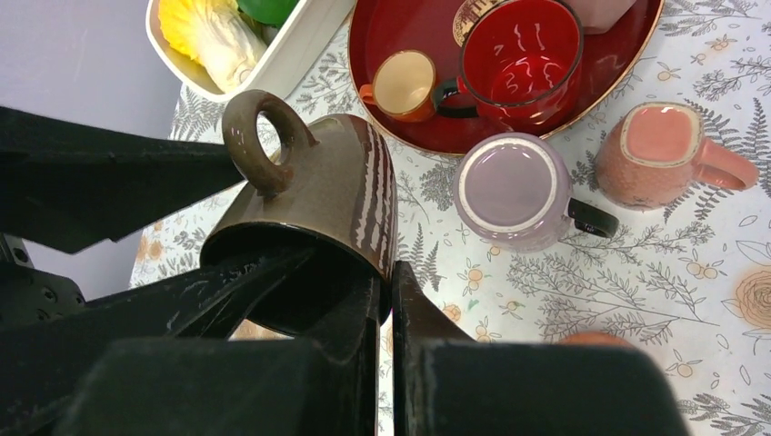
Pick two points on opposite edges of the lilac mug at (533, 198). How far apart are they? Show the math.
Physical span ≈ 7.3 cm
Endpoints: (488, 240), (566, 170)
Span in the image = √((566 - 488)² + (240 - 170)²) = 105 px
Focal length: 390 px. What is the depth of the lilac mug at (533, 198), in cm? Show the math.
Depth = focal length · physical span / span in the image = 390 · 7.3 / 105 = 27.1 cm
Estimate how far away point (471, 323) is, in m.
0.368
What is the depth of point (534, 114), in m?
0.304
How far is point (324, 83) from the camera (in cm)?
48.7
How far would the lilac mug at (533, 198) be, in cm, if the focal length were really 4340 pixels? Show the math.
Depth = focal length · physical span / span in the image = 4340 · 7.3 / 105 = 301.7 cm
